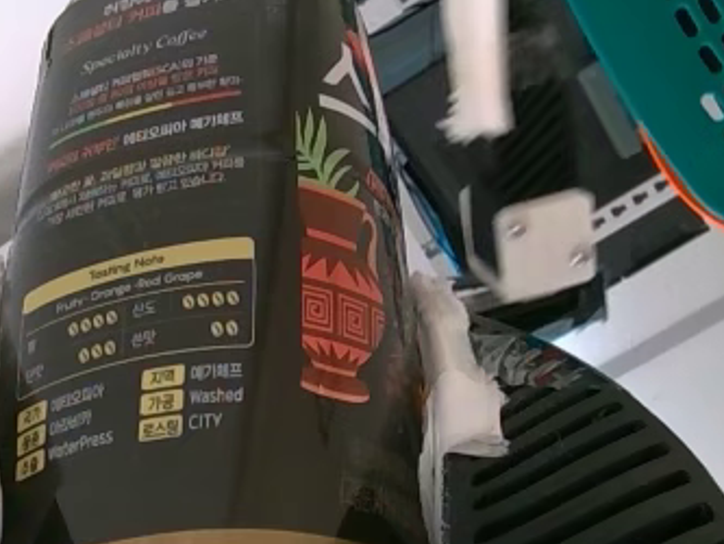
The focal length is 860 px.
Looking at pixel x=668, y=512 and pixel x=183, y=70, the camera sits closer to pixel x=668, y=512.
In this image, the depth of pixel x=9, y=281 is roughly 10.8cm.
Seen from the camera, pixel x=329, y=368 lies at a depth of 9.4cm.
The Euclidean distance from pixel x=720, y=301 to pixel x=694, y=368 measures 21.0cm.
